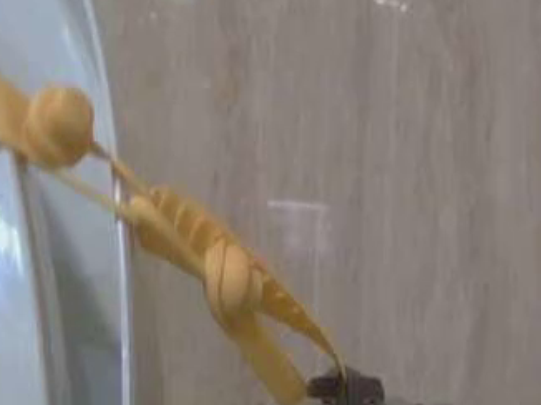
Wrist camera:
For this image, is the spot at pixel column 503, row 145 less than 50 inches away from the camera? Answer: Yes
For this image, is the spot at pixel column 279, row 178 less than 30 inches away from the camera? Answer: Yes
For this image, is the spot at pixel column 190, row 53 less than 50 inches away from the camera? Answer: Yes
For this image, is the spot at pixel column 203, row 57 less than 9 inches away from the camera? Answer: No
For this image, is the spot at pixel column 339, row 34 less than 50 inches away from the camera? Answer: Yes
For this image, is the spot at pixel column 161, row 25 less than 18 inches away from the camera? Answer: No
